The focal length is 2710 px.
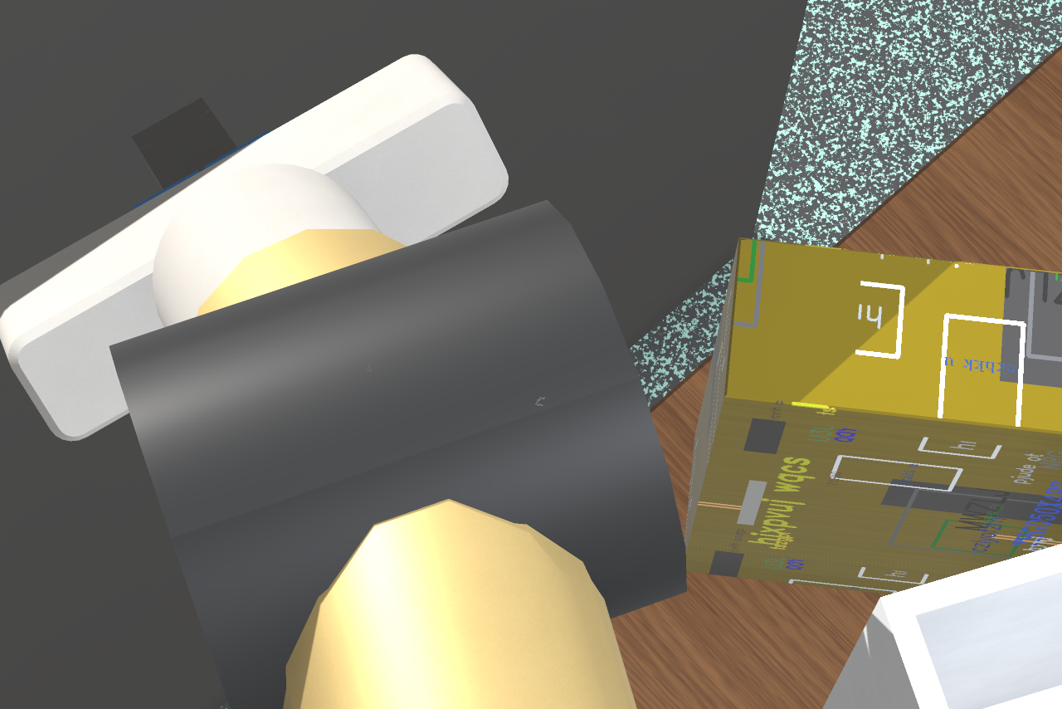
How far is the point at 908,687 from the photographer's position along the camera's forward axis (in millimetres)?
870

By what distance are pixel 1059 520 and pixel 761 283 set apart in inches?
6.25

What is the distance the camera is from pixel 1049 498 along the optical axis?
37.83 inches

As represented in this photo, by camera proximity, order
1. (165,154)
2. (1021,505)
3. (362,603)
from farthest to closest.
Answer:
1. (1021,505)
2. (165,154)
3. (362,603)

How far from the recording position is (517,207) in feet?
5.110

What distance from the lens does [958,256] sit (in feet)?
3.780

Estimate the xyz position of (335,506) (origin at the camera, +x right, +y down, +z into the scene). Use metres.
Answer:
(-0.044, 0.034, 0.612)

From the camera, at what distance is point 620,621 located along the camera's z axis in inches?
43.14

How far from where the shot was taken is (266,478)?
0.611 metres

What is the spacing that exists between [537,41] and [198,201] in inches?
24.64

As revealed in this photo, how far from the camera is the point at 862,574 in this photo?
107.8 centimetres

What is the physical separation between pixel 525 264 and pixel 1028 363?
12.46 inches

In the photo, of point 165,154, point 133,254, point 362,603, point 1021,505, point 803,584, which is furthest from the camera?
point 803,584

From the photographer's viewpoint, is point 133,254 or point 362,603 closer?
point 362,603

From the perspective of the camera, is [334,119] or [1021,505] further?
[1021,505]

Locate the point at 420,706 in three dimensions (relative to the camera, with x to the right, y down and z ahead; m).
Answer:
(-0.024, 0.076, 0.590)

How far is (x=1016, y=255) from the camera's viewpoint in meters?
1.153

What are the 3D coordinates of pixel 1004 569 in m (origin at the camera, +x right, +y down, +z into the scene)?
(0.153, 0.069, 0.877)

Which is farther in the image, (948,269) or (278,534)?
(948,269)

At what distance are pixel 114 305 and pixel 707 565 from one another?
0.376 m

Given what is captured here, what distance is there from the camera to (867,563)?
106.2cm

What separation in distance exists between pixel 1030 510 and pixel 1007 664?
66 mm

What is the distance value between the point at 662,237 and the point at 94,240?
1.052m
